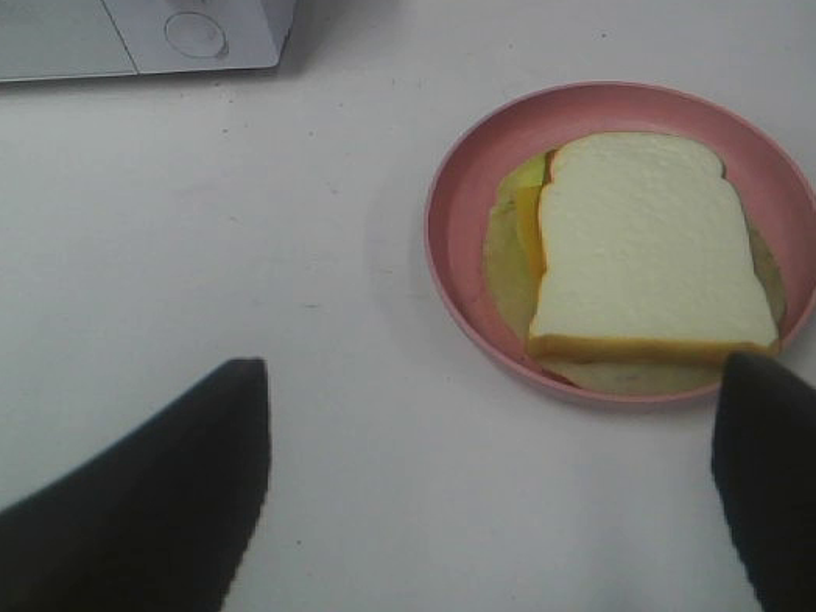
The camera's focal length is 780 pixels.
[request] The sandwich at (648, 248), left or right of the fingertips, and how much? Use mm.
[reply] 80 mm to the right
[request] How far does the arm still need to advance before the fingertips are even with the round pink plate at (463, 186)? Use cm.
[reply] 32.2 cm
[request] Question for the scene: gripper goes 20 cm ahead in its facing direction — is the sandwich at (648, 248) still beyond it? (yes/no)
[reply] yes
